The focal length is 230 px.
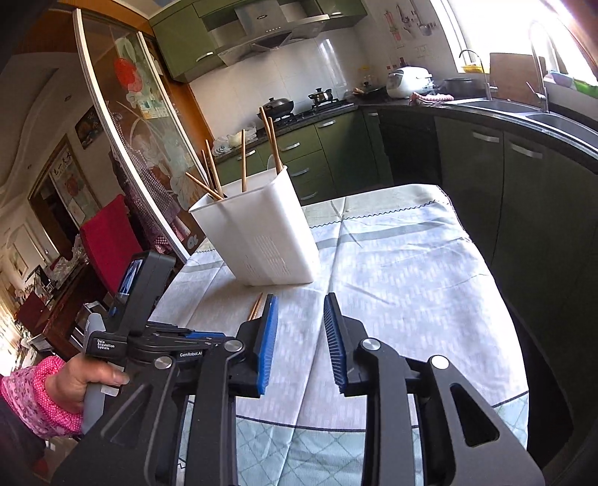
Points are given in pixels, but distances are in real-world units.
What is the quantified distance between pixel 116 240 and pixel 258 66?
1.889m

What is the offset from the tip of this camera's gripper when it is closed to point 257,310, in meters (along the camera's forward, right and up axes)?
(0.190, -0.058, -0.054)

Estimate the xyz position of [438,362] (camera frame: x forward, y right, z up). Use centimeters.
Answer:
(6.5, 5.2, -4.3)

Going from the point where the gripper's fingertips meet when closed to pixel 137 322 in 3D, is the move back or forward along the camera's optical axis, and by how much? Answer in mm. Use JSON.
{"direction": "forward", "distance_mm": 20}

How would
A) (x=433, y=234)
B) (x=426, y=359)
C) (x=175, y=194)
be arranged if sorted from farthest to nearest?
(x=175, y=194) > (x=433, y=234) > (x=426, y=359)

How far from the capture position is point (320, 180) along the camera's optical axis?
1801mm

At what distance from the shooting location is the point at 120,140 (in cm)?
68.2

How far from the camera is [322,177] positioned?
1785 millimetres

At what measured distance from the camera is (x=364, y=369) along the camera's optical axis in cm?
7.2

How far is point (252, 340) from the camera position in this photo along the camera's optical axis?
85 mm

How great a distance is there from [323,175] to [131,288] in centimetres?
177.0

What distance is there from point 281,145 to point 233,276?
1.443 metres

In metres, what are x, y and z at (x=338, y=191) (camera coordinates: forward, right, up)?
(1.871, 0.344, 0.466)

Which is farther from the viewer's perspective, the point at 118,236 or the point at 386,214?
the point at 118,236

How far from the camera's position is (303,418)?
0.176 m

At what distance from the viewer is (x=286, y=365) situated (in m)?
0.233

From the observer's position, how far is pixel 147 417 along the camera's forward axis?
0.132 feet

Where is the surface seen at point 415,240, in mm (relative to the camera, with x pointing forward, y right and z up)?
(308, 173, 9)

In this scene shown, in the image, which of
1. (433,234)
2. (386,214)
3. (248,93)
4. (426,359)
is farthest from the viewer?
(248,93)

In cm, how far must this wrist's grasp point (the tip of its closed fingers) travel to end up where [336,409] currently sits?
12.8

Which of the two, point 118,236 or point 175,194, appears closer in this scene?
point 118,236

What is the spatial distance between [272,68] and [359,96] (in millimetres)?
860

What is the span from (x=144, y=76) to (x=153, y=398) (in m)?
1.716

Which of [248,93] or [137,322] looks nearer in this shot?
[137,322]

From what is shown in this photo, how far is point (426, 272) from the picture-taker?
0.257 m

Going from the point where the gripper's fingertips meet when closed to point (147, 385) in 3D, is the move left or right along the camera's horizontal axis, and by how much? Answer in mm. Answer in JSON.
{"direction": "left", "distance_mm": 49}

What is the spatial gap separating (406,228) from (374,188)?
1.696 metres
